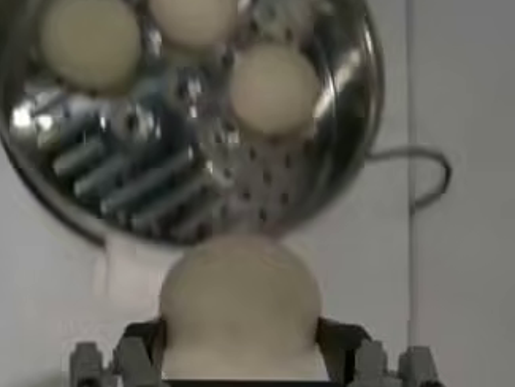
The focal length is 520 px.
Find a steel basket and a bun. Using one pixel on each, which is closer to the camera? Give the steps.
Steel basket: pixel (179, 67), depth ≈ 43.9 cm
Bun: pixel (238, 300), depth ≈ 21.6 cm
Depths: 21.6 < 43.9
Closer to the camera: bun
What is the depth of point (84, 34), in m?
0.395
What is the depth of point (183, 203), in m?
0.412
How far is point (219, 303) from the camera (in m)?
0.216
